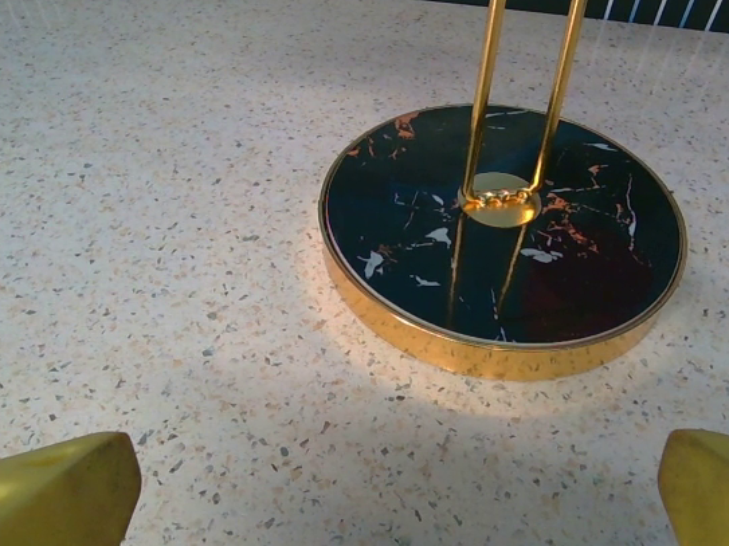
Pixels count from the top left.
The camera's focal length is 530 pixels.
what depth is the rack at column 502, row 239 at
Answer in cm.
21.0 centimeters
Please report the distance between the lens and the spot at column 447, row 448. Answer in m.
0.175 meters
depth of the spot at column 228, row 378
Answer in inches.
7.7 inches
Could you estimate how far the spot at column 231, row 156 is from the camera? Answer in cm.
28.3 centimeters
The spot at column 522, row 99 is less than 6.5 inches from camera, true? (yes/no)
No
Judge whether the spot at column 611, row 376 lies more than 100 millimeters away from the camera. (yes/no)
Yes
